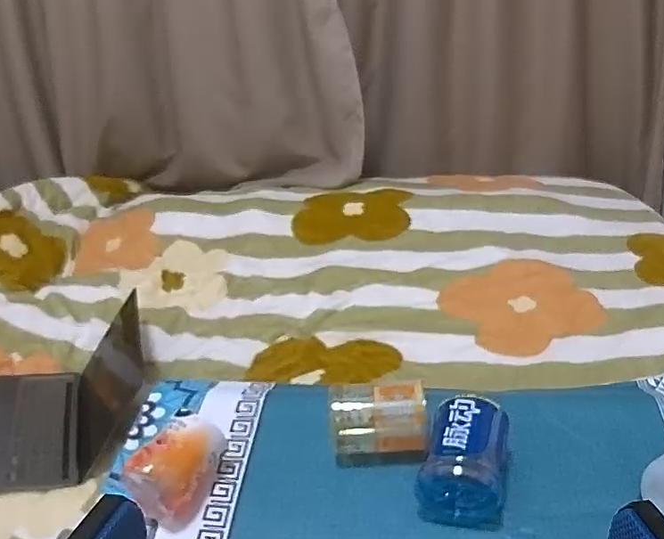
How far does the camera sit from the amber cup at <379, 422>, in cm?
~42.3 centimeters
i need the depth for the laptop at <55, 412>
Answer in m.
~0.805 meters
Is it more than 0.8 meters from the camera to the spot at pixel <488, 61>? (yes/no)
yes
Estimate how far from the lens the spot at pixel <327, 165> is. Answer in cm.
~142.0 centimeters
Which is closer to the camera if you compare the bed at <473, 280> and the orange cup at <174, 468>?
the orange cup
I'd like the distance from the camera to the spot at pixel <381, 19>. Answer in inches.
~52.8 inches
